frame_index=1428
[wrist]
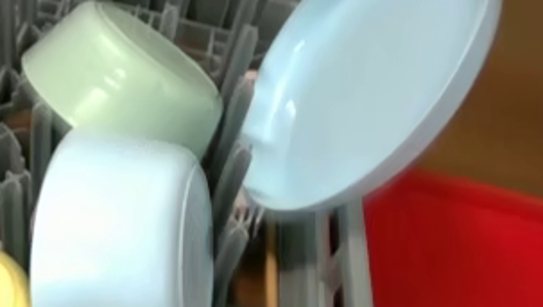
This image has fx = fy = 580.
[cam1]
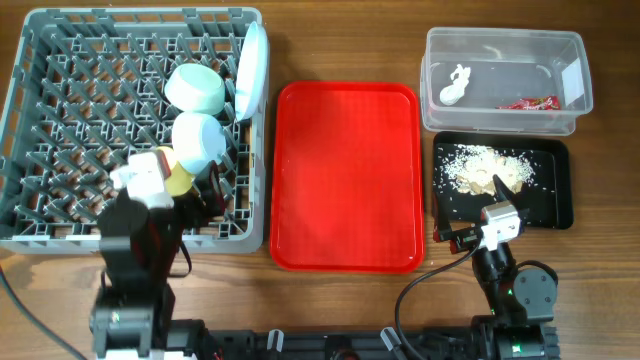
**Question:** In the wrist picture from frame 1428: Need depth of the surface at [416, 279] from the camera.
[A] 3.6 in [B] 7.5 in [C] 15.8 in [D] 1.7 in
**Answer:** [C] 15.8 in

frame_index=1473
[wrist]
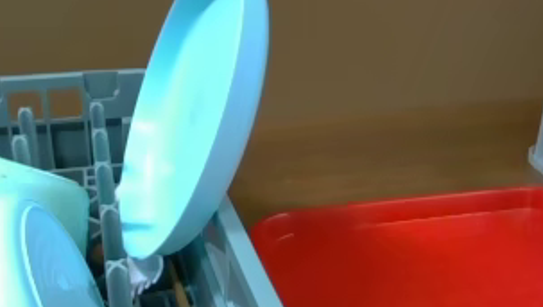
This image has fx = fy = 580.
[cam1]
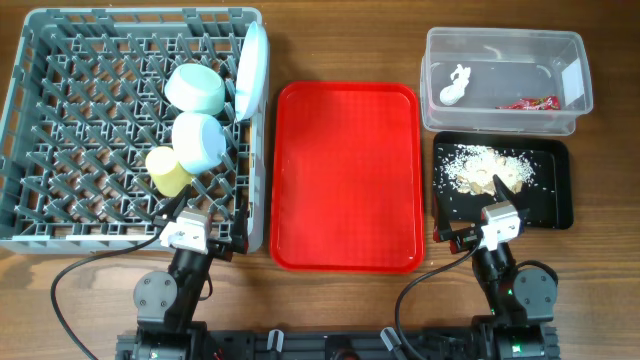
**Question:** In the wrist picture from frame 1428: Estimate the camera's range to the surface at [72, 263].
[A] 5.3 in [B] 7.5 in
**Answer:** [B] 7.5 in

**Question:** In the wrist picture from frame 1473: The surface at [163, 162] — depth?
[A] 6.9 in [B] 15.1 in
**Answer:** [B] 15.1 in

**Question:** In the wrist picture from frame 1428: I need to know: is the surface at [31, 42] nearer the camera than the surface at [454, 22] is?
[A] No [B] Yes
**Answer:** [A] No

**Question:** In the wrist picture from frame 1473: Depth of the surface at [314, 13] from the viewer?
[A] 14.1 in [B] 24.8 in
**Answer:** [B] 24.8 in

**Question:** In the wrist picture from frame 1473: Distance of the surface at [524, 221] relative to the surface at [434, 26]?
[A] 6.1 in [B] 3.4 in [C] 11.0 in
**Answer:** [C] 11.0 in

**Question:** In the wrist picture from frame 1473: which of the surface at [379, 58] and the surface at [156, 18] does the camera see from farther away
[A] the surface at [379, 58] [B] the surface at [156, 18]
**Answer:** [A] the surface at [379, 58]

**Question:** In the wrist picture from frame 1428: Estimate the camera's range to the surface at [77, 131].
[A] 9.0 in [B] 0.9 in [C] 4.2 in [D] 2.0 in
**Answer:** [A] 9.0 in

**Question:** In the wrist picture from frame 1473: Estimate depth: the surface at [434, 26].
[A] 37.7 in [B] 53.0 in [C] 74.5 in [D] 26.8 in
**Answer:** [D] 26.8 in

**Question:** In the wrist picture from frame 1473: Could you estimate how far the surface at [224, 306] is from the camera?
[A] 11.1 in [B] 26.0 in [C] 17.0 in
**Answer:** [A] 11.1 in

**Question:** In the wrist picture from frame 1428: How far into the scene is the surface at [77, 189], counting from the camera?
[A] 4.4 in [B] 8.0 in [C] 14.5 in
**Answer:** [B] 8.0 in

